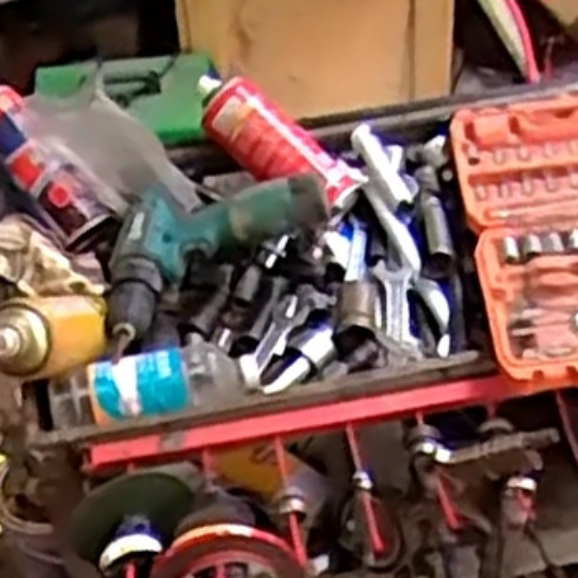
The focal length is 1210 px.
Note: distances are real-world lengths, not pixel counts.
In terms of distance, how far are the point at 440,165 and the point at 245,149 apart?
0.631ft

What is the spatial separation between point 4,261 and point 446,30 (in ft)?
3.916

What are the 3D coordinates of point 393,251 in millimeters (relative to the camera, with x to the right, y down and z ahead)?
(98, -34, 1131)

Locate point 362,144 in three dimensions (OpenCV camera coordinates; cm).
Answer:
(7.2, -14.0, 119.4)

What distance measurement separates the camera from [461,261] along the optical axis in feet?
3.593

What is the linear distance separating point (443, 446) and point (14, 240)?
42.0 centimetres

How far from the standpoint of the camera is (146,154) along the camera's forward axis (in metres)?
1.143

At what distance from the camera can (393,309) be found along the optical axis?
43.00 inches

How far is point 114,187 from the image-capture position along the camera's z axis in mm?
1133

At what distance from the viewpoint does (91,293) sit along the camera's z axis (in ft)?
3.466

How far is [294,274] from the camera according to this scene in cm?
113.1

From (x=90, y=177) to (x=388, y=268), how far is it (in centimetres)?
28.6

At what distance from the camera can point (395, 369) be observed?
100.8 cm

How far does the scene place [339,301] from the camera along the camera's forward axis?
1065mm

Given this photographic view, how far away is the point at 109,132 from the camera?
1.120 m

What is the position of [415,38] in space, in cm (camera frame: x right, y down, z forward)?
(21.6, -42.5, 209.6)
